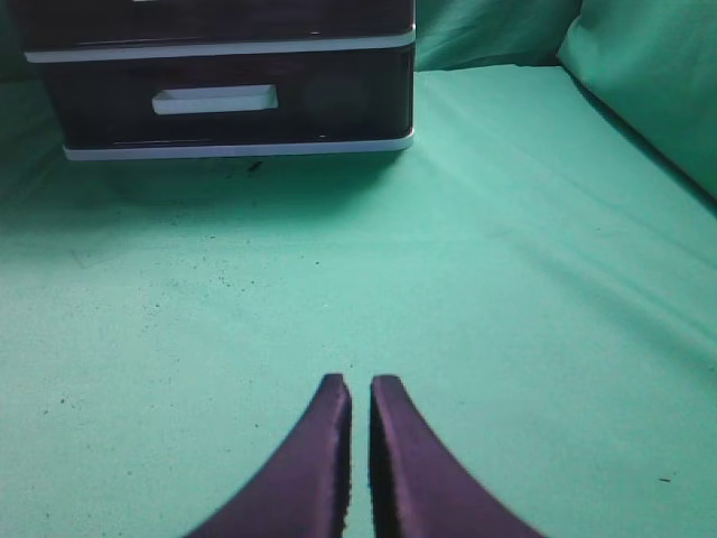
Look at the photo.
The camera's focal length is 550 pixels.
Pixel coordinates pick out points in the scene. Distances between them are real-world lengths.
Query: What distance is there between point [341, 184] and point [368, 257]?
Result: 10.2 cm.
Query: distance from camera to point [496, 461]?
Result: 24.2 cm.
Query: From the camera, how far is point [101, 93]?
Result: 48.0 cm.
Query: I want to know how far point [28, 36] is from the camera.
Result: 44.8 cm.
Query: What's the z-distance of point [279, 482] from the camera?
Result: 7.5 cm.
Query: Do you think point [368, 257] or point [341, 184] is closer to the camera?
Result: Point [368, 257].
